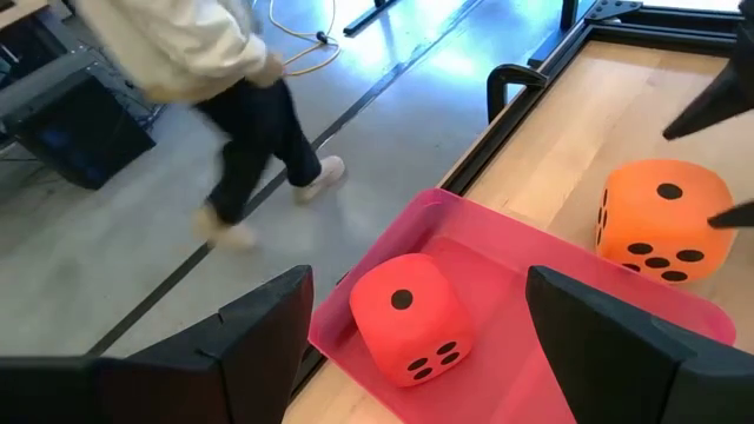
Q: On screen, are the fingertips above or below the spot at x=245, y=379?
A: above
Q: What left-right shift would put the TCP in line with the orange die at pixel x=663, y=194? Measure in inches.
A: 9.0 to the right
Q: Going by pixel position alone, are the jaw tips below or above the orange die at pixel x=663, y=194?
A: below
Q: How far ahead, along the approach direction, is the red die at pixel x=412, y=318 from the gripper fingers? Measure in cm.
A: 14.2
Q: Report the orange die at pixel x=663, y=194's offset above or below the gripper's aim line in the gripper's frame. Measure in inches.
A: 1.5 down
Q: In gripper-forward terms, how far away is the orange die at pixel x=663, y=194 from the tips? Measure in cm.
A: 21.3
